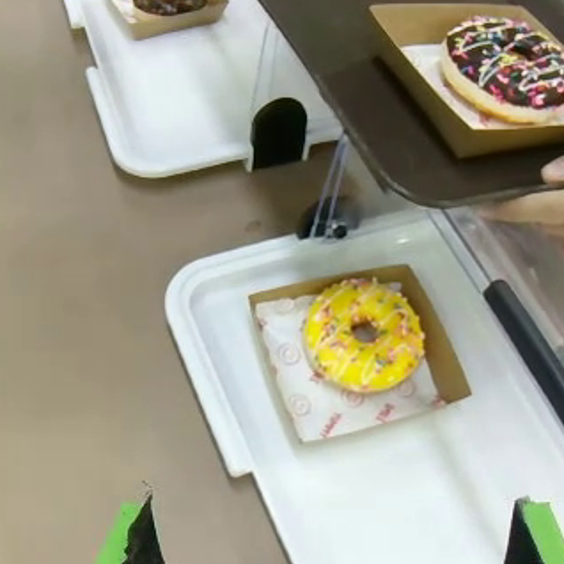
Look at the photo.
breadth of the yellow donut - 0.093 m.
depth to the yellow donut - 0.501 m.
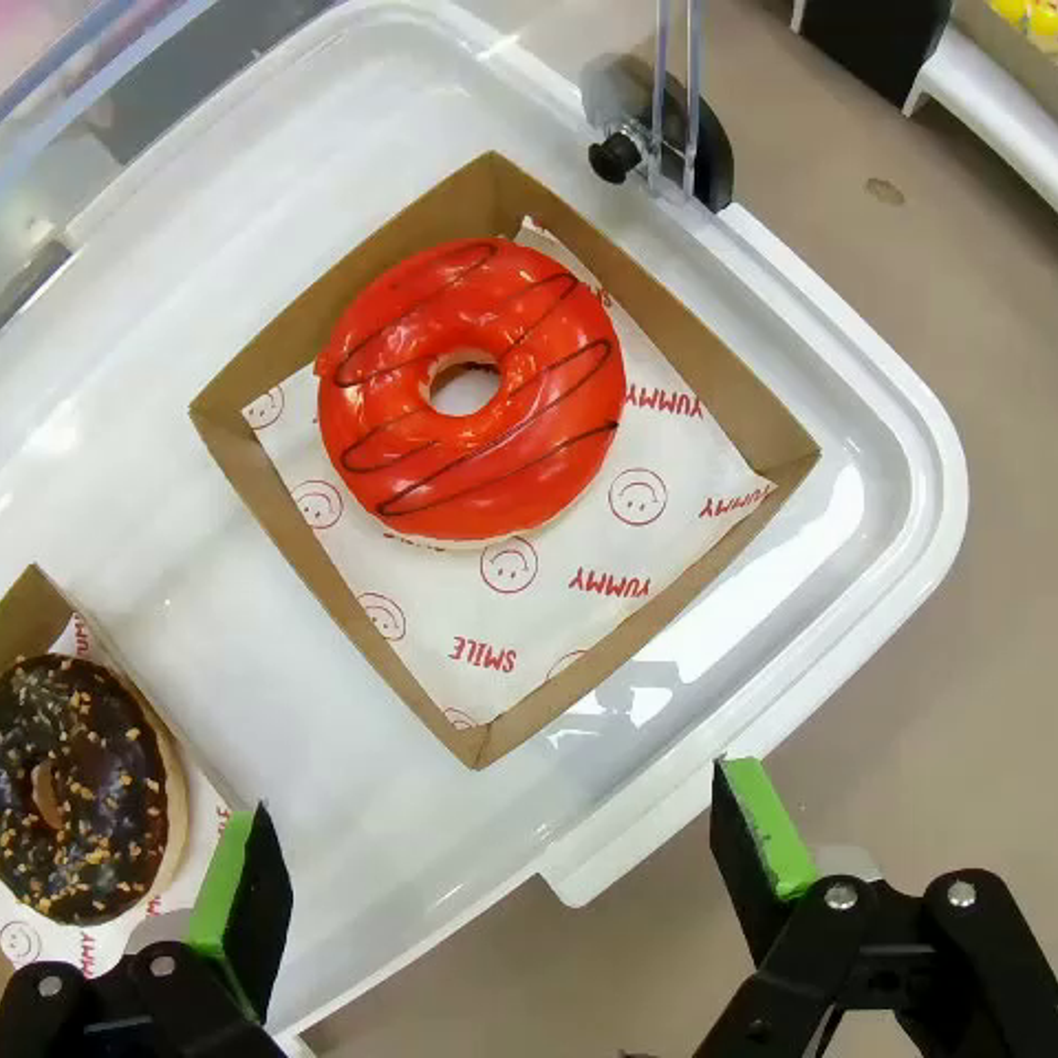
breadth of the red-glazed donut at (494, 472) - 0.089 m.
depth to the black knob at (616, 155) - 0.210 m.
